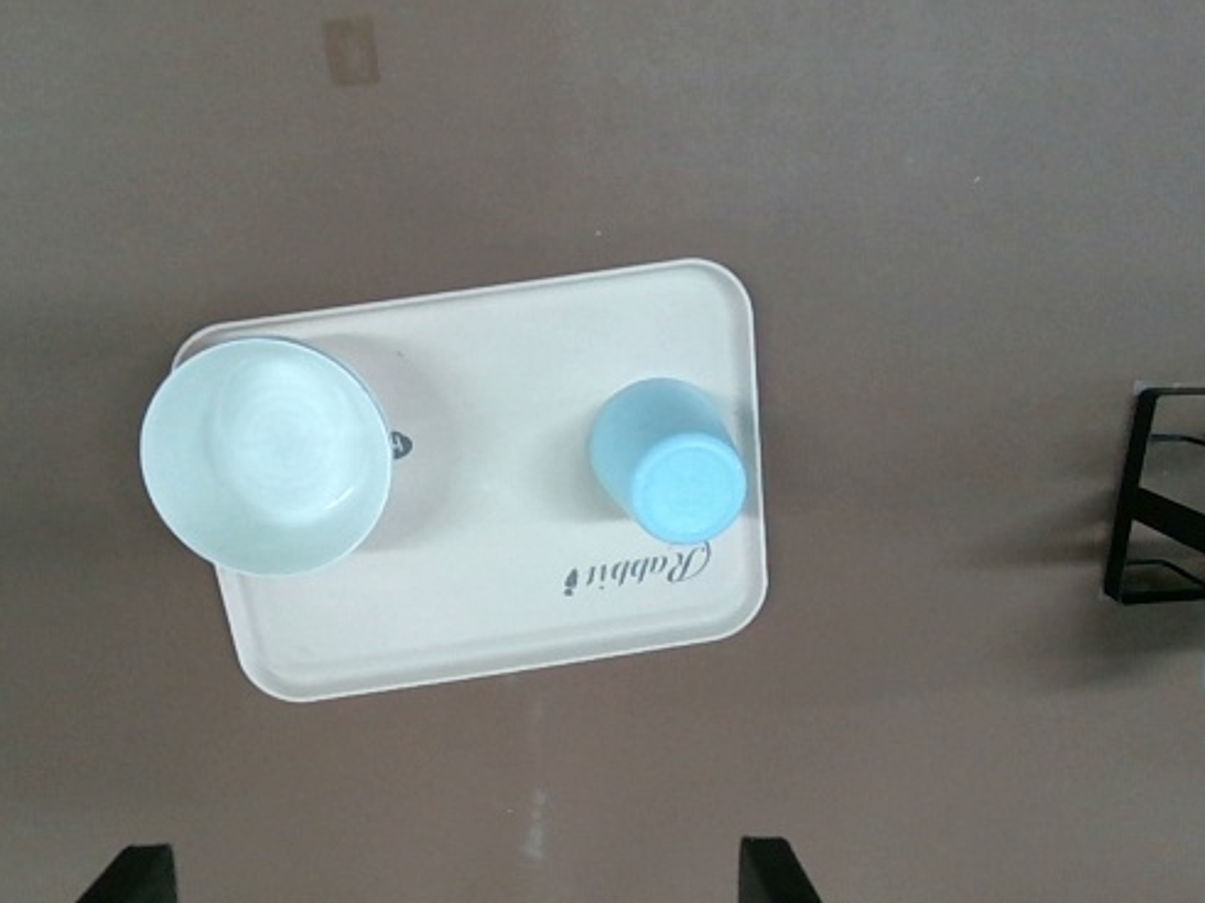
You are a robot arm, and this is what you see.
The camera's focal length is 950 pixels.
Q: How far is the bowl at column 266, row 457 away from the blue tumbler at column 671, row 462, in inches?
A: Close to 8.4 inches.
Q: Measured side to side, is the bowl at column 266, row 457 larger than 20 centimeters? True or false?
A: False
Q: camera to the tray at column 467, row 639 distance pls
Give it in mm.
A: 560 millimeters from the camera.
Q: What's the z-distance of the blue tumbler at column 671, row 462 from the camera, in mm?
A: Approximately 444 millimeters.
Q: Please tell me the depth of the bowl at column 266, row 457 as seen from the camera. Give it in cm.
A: Its depth is about 50.2 centimeters.
